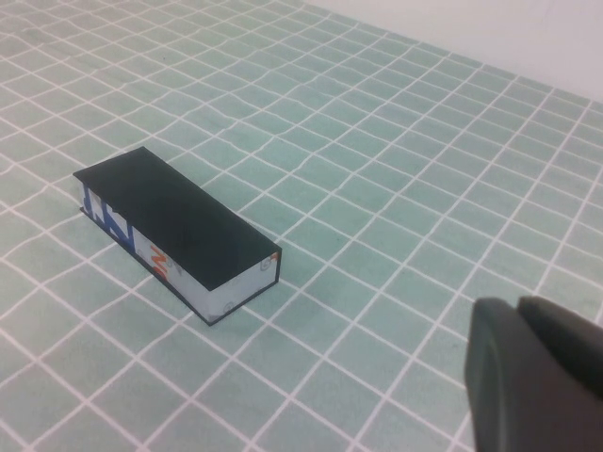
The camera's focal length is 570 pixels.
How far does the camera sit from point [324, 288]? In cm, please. Roughly 46.2 cm.
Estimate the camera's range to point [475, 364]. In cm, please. Roughly 11.5 cm.
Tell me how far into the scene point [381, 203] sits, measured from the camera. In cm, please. Roughly 55.2 cm.
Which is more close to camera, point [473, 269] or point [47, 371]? Point [47, 371].
